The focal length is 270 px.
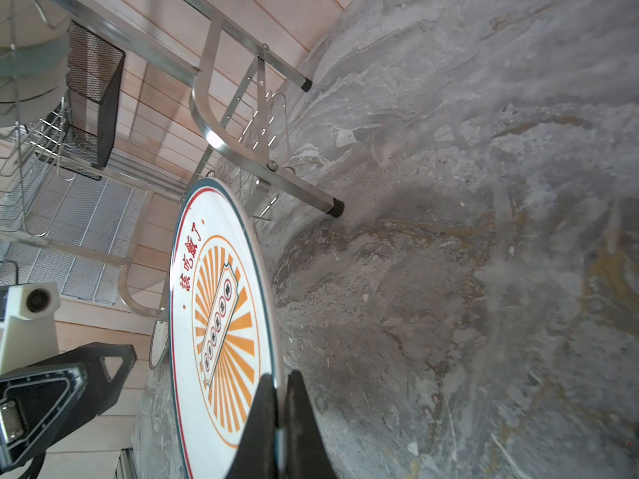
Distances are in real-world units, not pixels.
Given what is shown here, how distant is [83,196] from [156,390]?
49.9 centimetres

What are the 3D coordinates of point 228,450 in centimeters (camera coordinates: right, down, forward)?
(-4.7, 10.1, 13.3)

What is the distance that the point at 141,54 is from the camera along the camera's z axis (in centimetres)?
19.4

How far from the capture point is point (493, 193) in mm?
169

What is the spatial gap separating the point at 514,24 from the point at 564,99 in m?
0.07

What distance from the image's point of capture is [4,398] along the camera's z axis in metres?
0.18

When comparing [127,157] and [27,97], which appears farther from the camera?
[127,157]

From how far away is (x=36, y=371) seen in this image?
0.608ft

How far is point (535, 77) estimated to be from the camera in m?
0.17

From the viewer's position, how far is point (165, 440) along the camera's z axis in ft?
1.48

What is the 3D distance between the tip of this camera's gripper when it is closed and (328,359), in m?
0.14

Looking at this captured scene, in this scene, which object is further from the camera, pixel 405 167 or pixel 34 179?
pixel 34 179

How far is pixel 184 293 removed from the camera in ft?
0.68

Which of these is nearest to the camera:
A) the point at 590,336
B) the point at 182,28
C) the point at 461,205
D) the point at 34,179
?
the point at 590,336

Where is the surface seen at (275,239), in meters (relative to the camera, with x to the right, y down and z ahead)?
(-0.061, 0.000, 0.350)

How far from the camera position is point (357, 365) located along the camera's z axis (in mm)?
202

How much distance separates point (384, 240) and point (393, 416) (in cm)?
10.9

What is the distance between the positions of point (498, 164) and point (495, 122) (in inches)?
1.08

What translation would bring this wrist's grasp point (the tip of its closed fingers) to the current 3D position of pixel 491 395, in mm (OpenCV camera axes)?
(95, 20, 48)

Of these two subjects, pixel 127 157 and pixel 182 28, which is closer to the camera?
pixel 182 28

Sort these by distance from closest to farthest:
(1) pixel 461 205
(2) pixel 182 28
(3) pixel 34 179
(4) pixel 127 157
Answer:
(1) pixel 461 205 < (2) pixel 182 28 < (3) pixel 34 179 < (4) pixel 127 157

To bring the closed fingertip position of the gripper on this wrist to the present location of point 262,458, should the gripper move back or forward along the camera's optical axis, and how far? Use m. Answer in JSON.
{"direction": "back", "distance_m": 0.035}

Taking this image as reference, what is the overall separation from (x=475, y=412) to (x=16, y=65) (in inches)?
15.00

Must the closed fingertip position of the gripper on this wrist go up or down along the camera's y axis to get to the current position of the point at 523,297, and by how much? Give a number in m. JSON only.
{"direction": "up", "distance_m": 0.023}

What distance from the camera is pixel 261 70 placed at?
33.8cm

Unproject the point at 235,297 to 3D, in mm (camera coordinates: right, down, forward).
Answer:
(-48, 30, 145)

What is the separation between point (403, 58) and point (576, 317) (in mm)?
226
